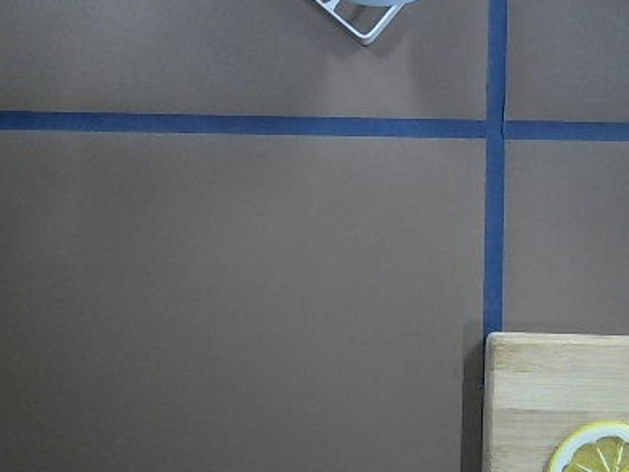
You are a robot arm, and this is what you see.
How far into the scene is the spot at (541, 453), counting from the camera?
14.5 inches

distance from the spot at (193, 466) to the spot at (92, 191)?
6.0 inches

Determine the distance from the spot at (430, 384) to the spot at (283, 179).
5.2 inches

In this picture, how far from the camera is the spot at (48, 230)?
16.0 inches

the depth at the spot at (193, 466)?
15.6 inches

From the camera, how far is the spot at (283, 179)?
15.5 inches

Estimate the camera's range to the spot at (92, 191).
15.9 inches

